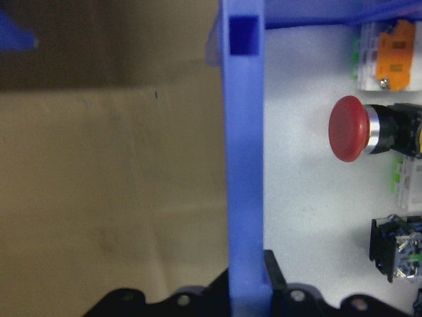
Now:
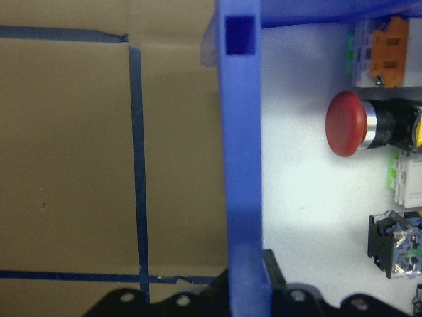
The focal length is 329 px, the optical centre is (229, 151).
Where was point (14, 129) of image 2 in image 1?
out of view
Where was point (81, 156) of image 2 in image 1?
out of view
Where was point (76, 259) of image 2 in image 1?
out of view
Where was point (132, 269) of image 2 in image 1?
out of view
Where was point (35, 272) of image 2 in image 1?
out of view
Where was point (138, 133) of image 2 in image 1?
out of view
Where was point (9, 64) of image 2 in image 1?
out of view
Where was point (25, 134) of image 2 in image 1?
out of view
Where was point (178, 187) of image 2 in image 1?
out of view
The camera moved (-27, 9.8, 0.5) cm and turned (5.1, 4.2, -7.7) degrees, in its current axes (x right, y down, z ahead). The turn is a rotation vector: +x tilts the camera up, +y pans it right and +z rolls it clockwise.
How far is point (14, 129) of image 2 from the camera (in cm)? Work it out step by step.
In image 1: out of view, so can't triangulate
Depth: about 29.6 cm
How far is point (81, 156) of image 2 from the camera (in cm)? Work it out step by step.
In image 1: out of view, so can't triangulate
Depth: about 30.3 cm
